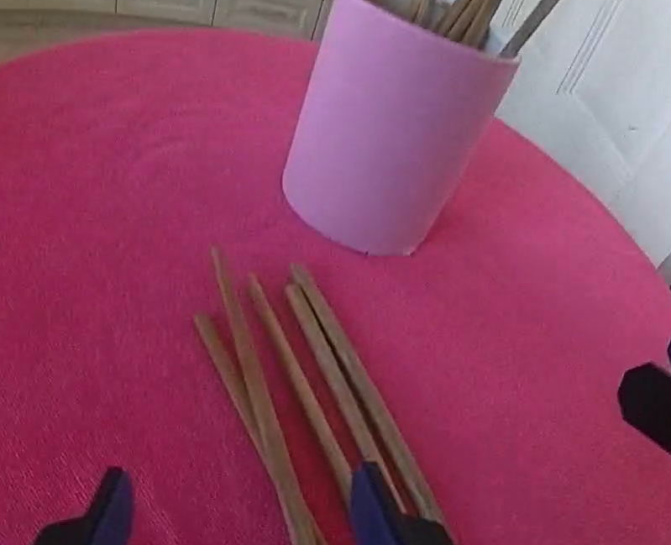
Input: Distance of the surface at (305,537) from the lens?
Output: 14.2 centimetres.
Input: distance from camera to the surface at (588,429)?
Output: 21.8 centimetres.
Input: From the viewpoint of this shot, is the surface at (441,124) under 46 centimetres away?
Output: Yes.
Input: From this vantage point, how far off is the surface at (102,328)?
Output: 16.9 centimetres.
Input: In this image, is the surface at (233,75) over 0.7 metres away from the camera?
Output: No.
